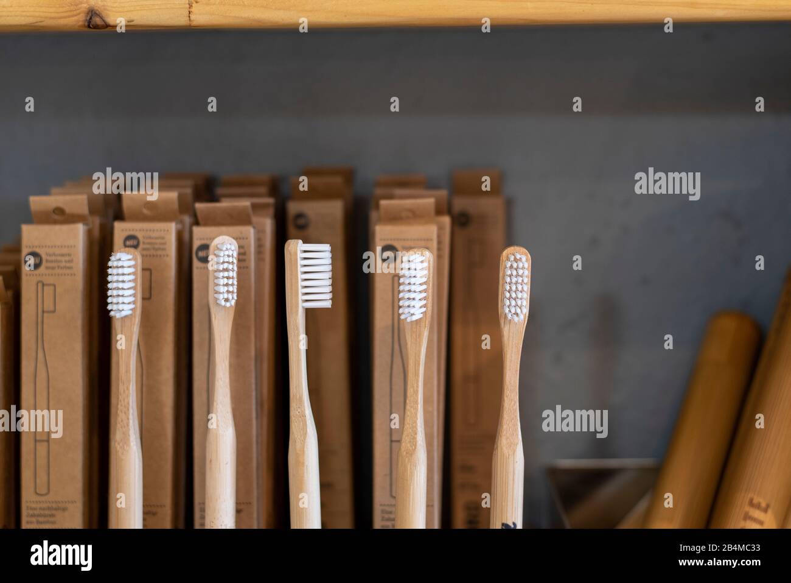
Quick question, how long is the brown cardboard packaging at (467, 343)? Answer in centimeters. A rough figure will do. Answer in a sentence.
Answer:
My estimate is 18 centimeters.
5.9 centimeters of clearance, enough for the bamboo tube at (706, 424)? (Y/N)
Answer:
Y.
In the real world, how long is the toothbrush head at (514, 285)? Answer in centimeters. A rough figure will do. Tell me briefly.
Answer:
Somewhere around 3 centimeters.
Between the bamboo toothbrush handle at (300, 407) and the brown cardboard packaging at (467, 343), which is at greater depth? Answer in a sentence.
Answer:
I think the brown cardboard packaging.
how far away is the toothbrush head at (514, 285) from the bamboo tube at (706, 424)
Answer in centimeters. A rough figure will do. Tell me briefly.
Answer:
14 centimeters or so.
